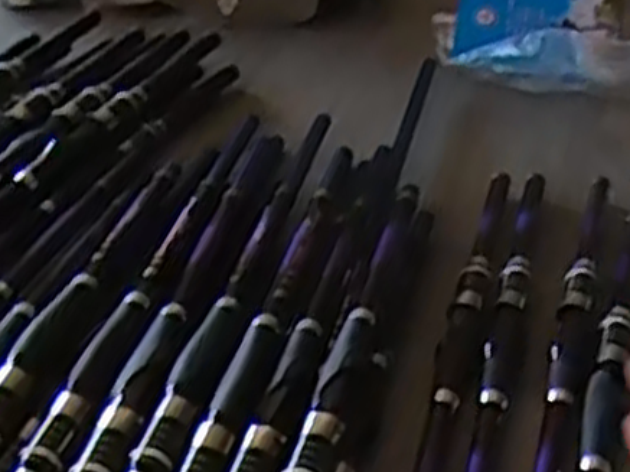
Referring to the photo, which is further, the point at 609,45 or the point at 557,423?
the point at 609,45

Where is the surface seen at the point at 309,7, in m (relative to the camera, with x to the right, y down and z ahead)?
(-0.008, -0.302, 1.388)

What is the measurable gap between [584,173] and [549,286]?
0.250 meters

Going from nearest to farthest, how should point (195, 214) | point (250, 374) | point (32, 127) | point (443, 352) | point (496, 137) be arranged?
1. point (250, 374)
2. point (443, 352)
3. point (195, 214)
4. point (32, 127)
5. point (496, 137)

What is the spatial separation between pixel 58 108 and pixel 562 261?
0.515 meters

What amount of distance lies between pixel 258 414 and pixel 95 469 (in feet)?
0.344

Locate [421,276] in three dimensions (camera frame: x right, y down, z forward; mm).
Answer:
(87, 33, 856)

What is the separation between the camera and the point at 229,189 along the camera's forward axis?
3.064 ft

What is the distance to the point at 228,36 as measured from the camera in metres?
1.365

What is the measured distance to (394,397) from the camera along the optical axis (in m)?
0.740

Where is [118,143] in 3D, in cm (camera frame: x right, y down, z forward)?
(-18.5, -8.9, 102.4)

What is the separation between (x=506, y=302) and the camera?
849 millimetres

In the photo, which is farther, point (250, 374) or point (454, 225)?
point (454, 225)

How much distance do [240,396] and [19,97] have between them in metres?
0.519

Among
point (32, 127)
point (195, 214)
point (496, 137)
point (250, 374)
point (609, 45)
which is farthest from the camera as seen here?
point (609, 45)

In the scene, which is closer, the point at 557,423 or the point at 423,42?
the point at 557,423

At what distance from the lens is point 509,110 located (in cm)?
114.4

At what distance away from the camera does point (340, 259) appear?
884 millimetres

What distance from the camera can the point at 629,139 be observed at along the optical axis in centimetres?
111.7

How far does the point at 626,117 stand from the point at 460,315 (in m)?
0.470

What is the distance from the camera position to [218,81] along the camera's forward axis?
1192mm

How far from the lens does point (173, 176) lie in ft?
3.141

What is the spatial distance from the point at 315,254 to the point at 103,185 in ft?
0.794
